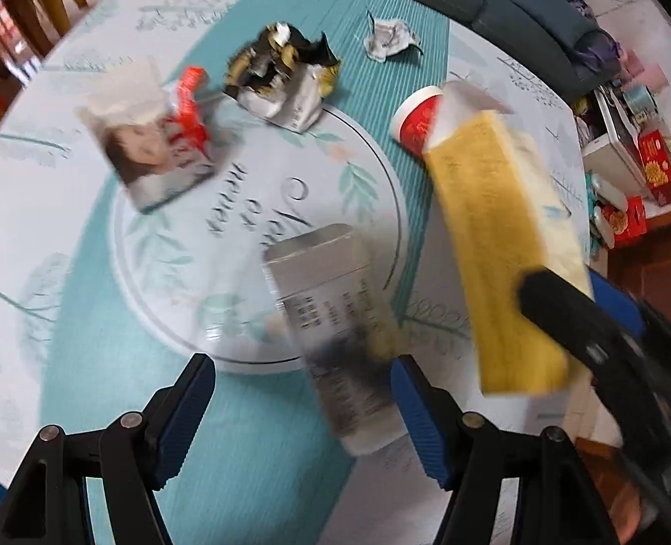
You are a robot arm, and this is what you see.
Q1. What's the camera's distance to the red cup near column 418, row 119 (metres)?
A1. approximately 0.181 metres

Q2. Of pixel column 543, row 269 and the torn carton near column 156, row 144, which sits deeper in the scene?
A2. the torn carton near column 156, row 144

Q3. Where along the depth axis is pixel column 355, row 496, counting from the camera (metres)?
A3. approximately 0.168 metres

